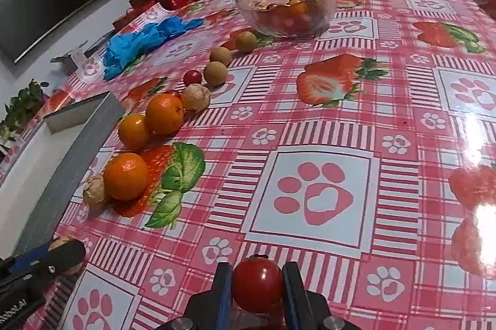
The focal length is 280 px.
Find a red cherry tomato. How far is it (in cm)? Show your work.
Position in the image: (258, 285)
Endpoints: (257, 254), (257, 315)
Apparent span = 315 - 254 = 61 px
Actual span: about 2.6 cm
Distance from the camera = focal length * actual span / apparent span = 280 * 2.6 / 61 = 11.9 cm
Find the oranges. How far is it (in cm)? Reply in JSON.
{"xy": [125, 176], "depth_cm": 19.5}
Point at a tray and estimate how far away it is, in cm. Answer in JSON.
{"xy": [81, 146], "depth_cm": 25.8}
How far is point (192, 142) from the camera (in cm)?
23.0
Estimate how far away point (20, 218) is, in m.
0.274
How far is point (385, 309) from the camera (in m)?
0.116
